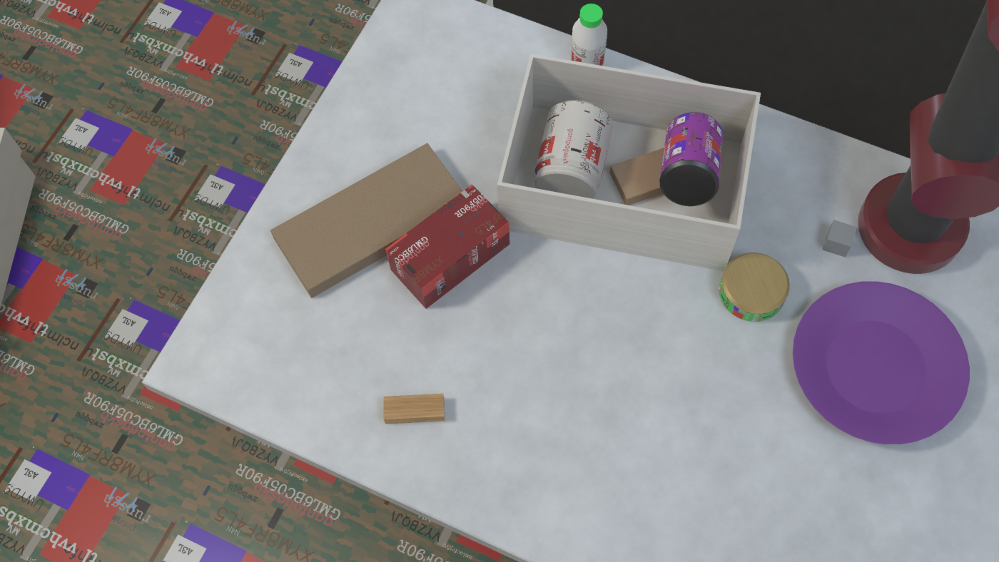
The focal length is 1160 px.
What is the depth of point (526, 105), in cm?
153.9
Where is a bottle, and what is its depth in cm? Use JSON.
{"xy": [589, 36], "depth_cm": 154.6}
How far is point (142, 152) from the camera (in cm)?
258.4
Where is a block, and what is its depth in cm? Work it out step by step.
Location: (414, 409)
Edges: (384, 410), (444, 407)
Apparent size = √((444 − 384)² + (410 − 407)²) = 60 px
True size ≈ 7.3 cm
Depth = focal length × true size / apparent size = 1160 × 7.3 / 60 = 141.1 cm
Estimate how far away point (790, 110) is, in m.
2.135
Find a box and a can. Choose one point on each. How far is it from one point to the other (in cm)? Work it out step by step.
Box: pixel (364, 220), depth ≈ 151.6 cm
Can: pixel (691, 159), depth ≈ 142.6 cm
Gap in the image plane ≈ 42.0 cm
Depth gap = 151.6 − 142.6 = 9.0 cm
Straight-line distance = √(gap in the image plane² + depth gap²) = √(42.0² + 9.0²) = 43.0 cm
